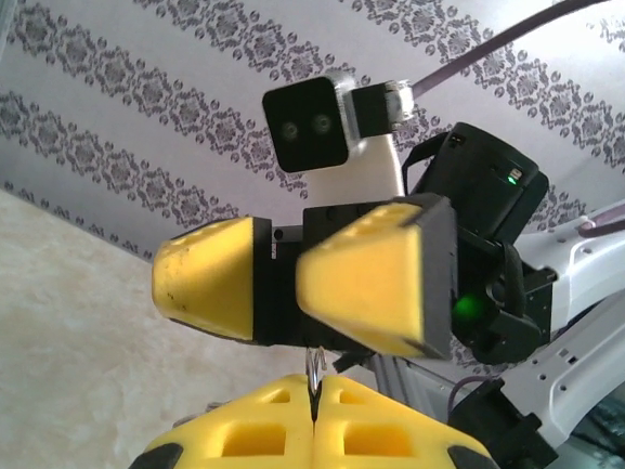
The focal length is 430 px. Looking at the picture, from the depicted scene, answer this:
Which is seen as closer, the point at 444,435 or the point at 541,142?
the point at 444,435

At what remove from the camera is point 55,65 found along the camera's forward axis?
62.0cm

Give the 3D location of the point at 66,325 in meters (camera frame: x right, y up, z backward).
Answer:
(-0.243, -0.090, -0.416)

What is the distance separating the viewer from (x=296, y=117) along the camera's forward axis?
20.1cm

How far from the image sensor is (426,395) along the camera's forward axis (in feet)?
2.166

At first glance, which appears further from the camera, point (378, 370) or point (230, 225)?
point (378, 370)

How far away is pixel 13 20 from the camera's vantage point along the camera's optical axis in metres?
0.604

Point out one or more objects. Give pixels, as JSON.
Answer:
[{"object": "keyring", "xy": [316, 364]}]

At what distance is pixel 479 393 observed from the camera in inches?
16.25

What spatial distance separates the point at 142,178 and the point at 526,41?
0.599 metres

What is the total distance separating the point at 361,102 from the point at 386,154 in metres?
0.027

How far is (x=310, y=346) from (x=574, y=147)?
24.34 inches

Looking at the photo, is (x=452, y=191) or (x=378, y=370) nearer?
(x=452, y=191)

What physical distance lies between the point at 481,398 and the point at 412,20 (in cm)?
49.4

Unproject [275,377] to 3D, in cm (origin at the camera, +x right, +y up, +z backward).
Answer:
(-4.5, -17.3, -51.2)

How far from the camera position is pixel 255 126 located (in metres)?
0.639

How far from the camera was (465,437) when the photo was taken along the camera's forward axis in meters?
0.067

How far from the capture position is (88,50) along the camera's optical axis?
0.614m
